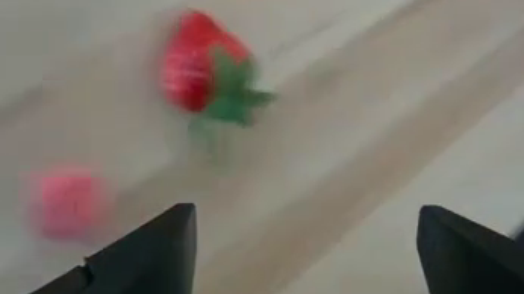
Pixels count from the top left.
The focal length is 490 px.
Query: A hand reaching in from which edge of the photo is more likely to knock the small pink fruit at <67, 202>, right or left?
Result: left
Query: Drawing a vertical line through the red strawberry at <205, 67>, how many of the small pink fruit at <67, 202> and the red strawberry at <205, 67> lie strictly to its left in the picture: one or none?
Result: one
